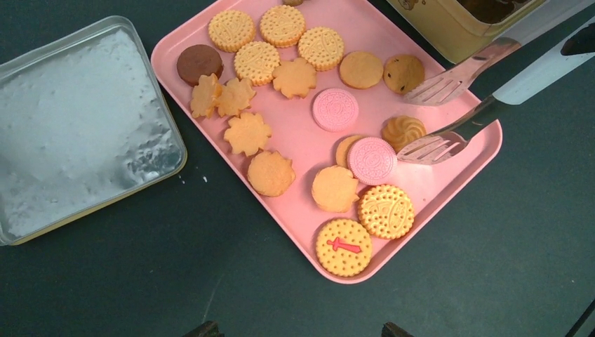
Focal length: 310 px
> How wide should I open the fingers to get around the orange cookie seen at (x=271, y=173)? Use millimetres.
roughly 41 millimetres
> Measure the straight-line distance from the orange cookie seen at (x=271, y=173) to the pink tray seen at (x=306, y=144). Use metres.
I'd say 0.047 metres.
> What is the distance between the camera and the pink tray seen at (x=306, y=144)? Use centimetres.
About 28.9 centimetres.
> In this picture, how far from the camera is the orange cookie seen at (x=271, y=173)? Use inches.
10.5 inches or so.
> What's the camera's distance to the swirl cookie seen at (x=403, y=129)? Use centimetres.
The camera is 28.2 centimetres from the swirl cookie seen at (x=403, y=129).
